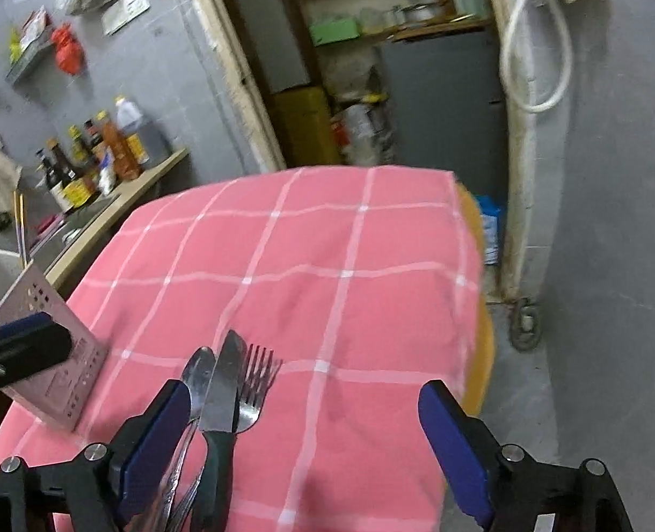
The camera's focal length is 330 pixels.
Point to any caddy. (47, 363)
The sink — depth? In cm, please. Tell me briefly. 80.8 cm from the camera.
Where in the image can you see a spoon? (197, 379)
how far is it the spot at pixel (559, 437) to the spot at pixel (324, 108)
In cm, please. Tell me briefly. Just about 173.5 cm.
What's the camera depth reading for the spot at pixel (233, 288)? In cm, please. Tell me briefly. 31.6 cm from the camera.
